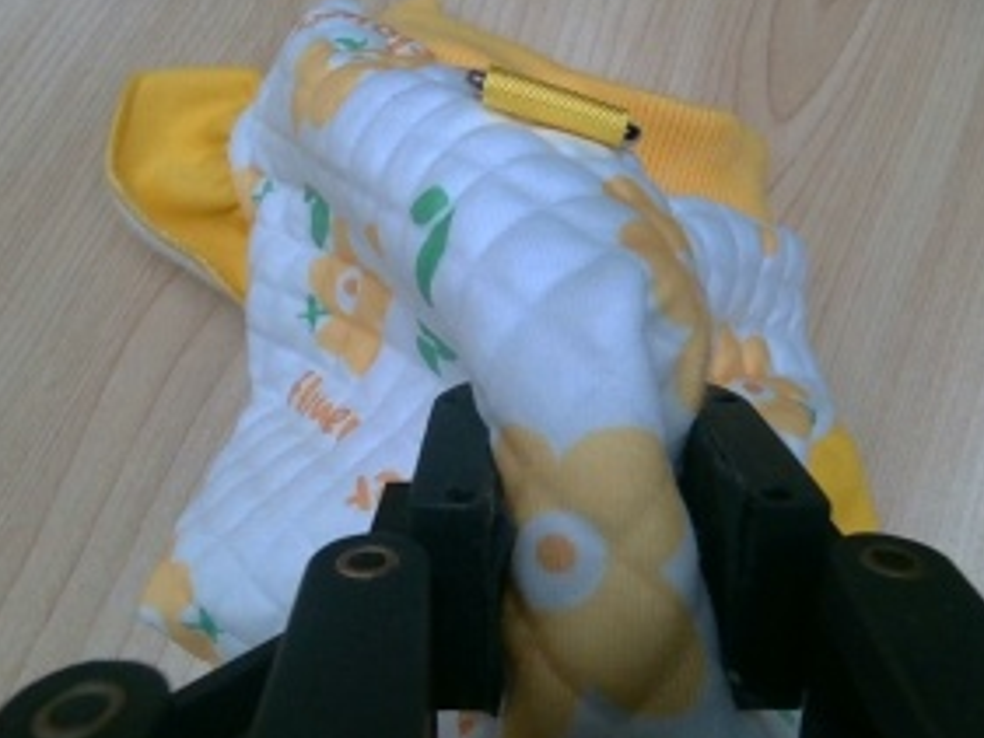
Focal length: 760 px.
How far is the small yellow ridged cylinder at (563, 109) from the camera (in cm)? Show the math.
True span ≈ 2.2 cm
Edge pixels: (486, 86), (623, 128)
Apparent span = √((623 − 486)² + (128 − 86)²) = 143 px
Distance = focal length × true span ÷ apparent span = 760 × 2.2 ÷ 143 = 11.7 cm
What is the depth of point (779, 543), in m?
0.076
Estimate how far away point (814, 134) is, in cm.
20.0
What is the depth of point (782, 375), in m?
0.152
